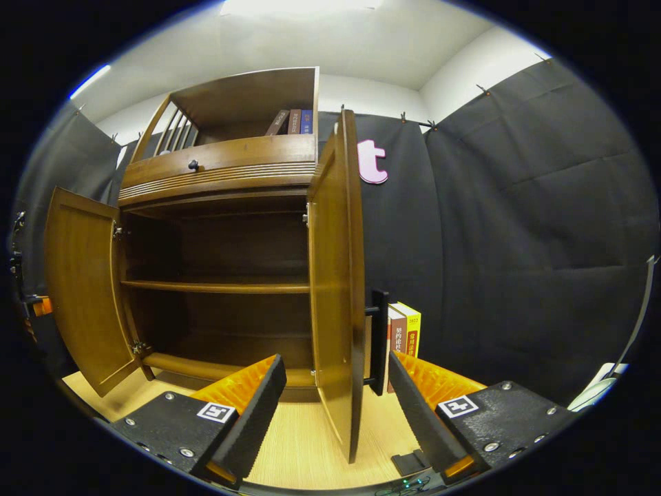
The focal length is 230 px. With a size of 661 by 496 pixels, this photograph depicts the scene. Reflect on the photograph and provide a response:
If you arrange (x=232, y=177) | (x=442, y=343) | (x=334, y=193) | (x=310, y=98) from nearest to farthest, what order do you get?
(x=334, y=193)
(x=232, y=177)
(x=310, y=98)
(x=442, y=343)

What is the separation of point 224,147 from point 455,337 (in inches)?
46.76

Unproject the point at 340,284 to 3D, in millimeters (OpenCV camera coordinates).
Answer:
(9, 35, 186)

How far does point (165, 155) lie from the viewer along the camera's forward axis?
40.8 cm

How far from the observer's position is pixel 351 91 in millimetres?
1548

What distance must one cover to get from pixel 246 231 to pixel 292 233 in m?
0.167

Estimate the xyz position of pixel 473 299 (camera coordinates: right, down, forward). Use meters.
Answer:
(0.613, 0.246, 0.780)

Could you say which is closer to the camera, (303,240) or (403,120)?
(303,240)

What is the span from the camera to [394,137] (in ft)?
3.397

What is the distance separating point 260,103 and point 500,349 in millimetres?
1436

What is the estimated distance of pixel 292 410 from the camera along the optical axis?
40.9 cm

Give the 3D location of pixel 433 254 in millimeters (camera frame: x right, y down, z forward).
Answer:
(485, 33, 960)

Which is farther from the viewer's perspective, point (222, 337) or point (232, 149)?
point (222, 337)

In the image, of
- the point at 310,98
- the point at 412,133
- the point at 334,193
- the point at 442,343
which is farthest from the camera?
the point at 412,133

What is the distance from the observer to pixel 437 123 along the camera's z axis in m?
0.981

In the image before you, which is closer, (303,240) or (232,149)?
(232,149)

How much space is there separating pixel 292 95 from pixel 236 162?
1.583 feet

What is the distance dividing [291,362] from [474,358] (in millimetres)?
770

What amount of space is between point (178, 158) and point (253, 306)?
59.6 centimetres

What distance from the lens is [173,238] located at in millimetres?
683

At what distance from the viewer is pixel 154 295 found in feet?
1.754

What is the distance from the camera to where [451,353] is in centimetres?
83.3

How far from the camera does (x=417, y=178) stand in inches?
39.40
